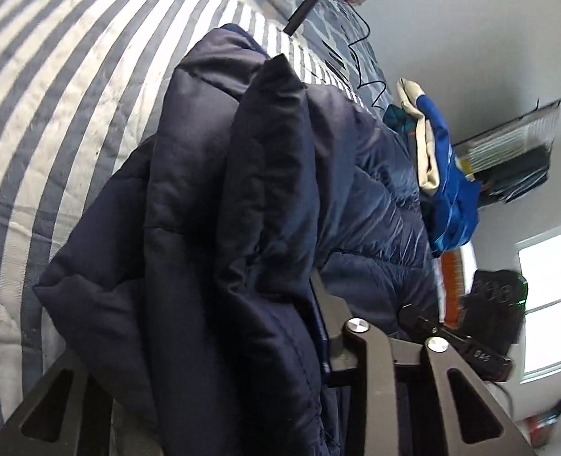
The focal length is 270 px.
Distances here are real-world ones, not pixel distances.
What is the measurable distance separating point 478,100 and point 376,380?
2.35 meters

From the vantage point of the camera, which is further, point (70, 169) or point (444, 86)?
point (444, 86)

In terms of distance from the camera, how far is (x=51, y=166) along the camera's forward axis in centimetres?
10.3

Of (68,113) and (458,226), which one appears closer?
(68,113)

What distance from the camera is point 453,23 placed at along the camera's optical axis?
3.321ft

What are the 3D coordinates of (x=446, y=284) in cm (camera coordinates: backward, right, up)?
(-158.2, 111.8, -39.5)

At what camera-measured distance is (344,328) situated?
77mm

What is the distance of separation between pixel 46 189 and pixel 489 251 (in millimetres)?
3950

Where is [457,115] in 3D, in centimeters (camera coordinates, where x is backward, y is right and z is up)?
(-175.6, 146.2, 86.5)

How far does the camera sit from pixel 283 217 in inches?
2.97

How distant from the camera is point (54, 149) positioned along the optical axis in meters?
0.10

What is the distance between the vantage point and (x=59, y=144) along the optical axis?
10.8 centimetres

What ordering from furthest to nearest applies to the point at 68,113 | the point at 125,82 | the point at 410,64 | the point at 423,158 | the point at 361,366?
1. the point at 410,64
2. the point at 423,158
3. the point at 125,82
4. the point at 68,113
5. the point at 361,366

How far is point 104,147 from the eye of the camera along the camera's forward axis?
0.421 ft

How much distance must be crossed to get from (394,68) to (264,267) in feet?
6.15

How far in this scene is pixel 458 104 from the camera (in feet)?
5.39

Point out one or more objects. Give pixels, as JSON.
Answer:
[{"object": "striped bedspread", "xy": [14, 100]}]

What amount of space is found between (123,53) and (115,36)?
0.066ft
